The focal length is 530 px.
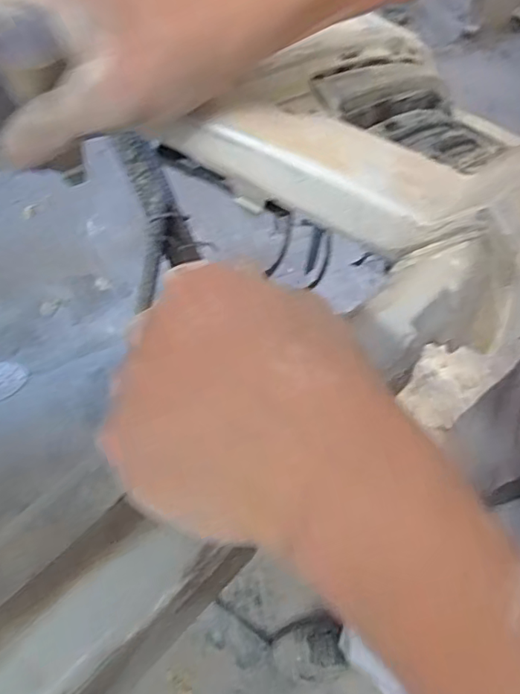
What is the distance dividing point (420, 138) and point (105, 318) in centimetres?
121.7

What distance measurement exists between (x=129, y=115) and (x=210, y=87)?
0.145 feet

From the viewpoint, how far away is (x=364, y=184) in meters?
0.294

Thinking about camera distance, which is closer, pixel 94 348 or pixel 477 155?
pixel 477 155

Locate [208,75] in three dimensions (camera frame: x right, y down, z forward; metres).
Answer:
(-0.024, -0.130, 0.259)

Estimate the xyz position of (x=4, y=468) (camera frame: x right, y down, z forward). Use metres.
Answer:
(-0.612, 0.291, 1.288)

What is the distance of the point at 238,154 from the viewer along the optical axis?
0.299 m

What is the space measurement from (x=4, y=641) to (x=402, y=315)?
0.199 meters

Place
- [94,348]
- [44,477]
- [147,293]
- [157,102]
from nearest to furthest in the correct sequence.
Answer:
[157,102] < [147,293] < [44,477] < [94,348]

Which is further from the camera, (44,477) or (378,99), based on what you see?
(44,477)

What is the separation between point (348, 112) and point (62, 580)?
13.85 inches

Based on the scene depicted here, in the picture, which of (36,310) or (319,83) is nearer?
(319,83)

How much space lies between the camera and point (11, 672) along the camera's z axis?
0.150 metres

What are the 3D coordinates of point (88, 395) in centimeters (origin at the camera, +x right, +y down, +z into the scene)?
(-44.5, 12.4, 139.6)

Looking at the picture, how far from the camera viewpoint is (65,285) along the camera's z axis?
5.102 ft

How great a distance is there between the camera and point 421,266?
27.7 cm

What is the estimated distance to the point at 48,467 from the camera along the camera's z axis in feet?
4.254

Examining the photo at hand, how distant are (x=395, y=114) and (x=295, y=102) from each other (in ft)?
0.382

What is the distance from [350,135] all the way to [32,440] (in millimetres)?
1220

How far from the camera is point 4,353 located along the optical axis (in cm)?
145.6

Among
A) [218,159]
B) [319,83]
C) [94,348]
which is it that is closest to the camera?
[218,159]

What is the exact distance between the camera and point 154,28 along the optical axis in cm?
23.6

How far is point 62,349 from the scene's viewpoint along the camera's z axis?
1.466 metres
